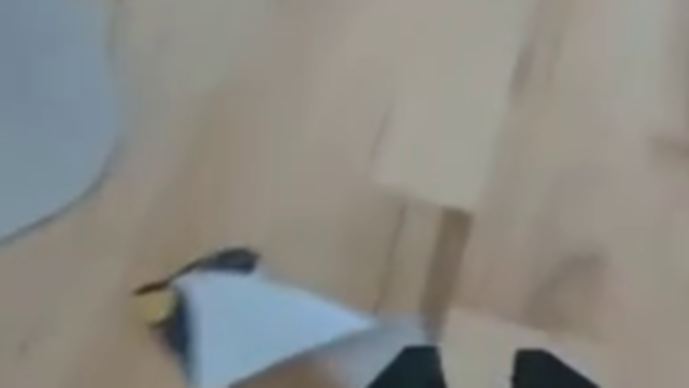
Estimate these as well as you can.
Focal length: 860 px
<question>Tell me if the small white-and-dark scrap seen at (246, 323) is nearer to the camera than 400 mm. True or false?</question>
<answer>true</answer>
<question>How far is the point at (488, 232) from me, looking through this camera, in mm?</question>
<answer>249 mm</answer>
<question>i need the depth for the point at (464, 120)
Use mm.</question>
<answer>271 mm</answer>
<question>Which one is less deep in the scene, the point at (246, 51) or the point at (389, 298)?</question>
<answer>the point at (389, 298)</answer>
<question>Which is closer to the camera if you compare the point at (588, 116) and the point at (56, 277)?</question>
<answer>the point at (56, 277)</answer>
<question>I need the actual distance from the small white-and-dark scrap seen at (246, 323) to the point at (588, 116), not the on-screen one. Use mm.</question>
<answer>129 mm</answer>
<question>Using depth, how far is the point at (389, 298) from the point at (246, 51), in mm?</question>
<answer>98 mm</answer>
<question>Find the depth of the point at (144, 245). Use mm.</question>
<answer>242 mm</answer>
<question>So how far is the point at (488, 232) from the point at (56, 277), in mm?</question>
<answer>120 mm</answer>
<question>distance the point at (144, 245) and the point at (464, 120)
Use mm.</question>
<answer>104 mm</answer>
